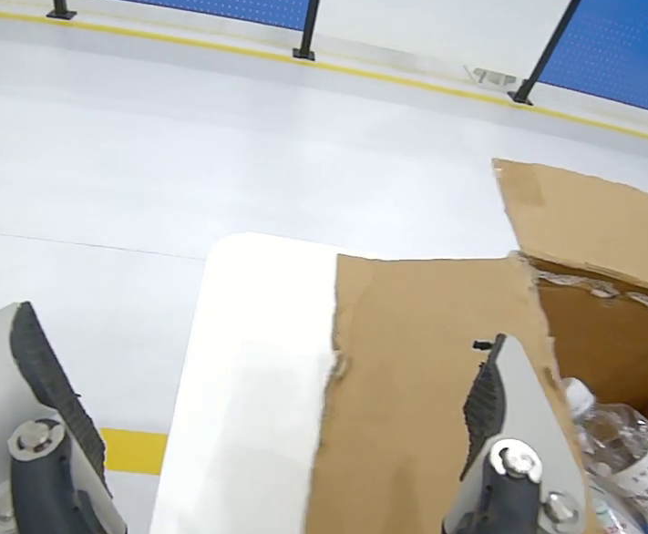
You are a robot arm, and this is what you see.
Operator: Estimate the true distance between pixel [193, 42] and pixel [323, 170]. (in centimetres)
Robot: About 132 cm.
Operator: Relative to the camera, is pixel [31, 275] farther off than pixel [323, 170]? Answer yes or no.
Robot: No.
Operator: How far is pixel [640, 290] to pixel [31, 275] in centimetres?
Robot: About 131 cm.
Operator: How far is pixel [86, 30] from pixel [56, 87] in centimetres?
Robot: About 70 cm.
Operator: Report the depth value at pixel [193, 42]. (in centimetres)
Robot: About 253 cm.
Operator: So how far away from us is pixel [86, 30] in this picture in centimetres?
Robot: About 231 cm.
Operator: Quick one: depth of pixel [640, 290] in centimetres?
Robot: About 32 cm.
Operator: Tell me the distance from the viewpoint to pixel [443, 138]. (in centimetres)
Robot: About 241 cm.
